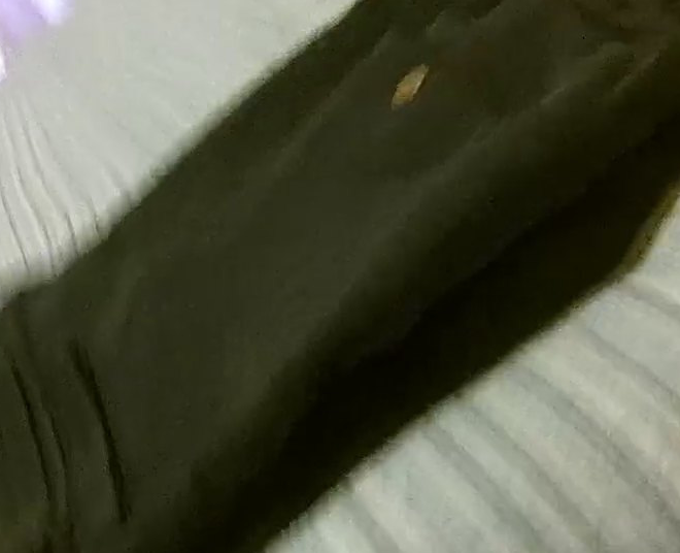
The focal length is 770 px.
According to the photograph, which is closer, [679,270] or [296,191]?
[679,270]

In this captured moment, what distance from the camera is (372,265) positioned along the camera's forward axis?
0.212m

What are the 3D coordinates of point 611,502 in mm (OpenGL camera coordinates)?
(65, -50, -167)

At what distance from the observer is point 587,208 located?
9.10 inches

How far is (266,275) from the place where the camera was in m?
0.271

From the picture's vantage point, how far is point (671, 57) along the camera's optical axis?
0.745 feet

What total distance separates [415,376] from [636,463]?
0.070 meters

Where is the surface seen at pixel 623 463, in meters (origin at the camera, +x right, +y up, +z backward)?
(0.069, -0.042, -0.171)

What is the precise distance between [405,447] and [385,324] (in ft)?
0.108

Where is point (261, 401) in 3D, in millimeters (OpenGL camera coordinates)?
(-21, -34, -207)

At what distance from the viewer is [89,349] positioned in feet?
1.016

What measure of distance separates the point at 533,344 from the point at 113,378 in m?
0.163

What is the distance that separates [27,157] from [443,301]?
607 mm

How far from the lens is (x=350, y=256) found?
0.772ft

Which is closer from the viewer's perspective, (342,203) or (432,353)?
(432,353)

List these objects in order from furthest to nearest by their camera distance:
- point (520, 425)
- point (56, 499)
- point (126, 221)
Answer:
1. point (126, 221)
2. point (56, 499)
3. point (520, 425)

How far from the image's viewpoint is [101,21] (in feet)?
3.362

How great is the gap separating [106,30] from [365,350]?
34.71 inches

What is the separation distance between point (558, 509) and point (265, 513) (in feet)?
0.271

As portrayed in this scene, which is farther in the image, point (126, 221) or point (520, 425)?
point (126, 221)

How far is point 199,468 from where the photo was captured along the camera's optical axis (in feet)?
0.675

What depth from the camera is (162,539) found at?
0.666 ft

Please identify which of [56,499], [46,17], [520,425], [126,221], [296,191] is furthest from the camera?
[46,17]
